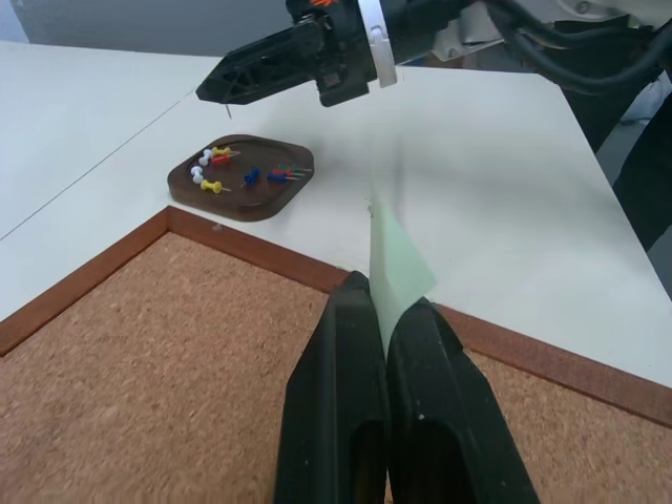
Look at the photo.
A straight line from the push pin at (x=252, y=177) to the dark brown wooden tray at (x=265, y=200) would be 0.026 metres long.
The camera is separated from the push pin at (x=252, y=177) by 0.287 metres.
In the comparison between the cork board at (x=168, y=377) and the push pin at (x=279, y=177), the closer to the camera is the cork board.
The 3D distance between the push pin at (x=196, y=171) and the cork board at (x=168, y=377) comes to 0.169 metres.
